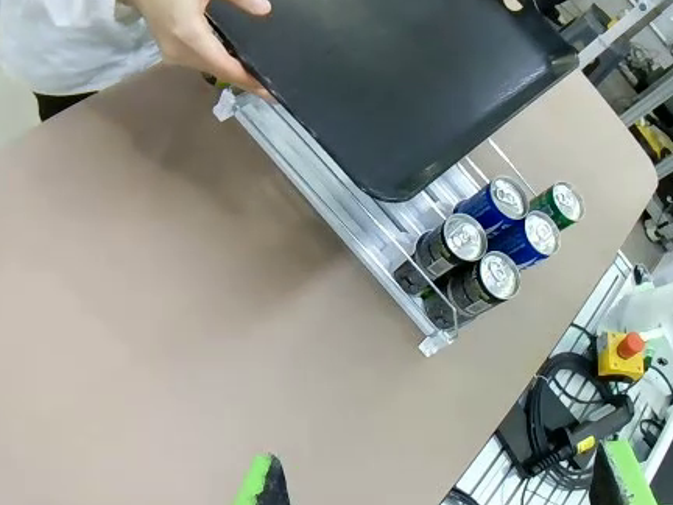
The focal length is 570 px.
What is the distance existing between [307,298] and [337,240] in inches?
3.19

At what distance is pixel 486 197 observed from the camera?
0.578 m

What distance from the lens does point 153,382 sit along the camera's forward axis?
0.505 meters

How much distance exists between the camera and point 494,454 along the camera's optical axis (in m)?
0.778

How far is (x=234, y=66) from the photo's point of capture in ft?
1.474

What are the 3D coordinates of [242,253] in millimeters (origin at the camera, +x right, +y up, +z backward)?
(-100, 0, -591)

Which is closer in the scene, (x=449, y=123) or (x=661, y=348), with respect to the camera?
(x=449, y=123)

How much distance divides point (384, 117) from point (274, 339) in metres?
0.244

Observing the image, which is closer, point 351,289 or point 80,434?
point 80,434

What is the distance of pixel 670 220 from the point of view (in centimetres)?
243.0

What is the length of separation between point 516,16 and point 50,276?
60.7cm

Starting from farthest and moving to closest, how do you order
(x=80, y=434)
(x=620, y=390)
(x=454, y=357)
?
(x=620, y=390) → (x=454, y=357) → (x=80, y=434)

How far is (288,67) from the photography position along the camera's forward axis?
50.0 centimetres

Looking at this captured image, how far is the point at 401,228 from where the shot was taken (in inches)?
26.59

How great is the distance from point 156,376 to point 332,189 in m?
0.293

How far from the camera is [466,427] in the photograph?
61.1 cm

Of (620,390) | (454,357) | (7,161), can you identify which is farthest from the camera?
(620,390)

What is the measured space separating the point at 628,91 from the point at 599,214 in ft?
8.568

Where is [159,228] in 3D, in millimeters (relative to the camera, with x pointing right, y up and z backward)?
(-183, 27, -565)

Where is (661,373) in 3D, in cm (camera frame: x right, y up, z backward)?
(61.2, -22.2, -92.6)

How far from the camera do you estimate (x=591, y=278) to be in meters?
0.792

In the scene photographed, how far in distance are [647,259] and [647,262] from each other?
0.017 m

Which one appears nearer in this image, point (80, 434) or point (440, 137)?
point (80, 434)
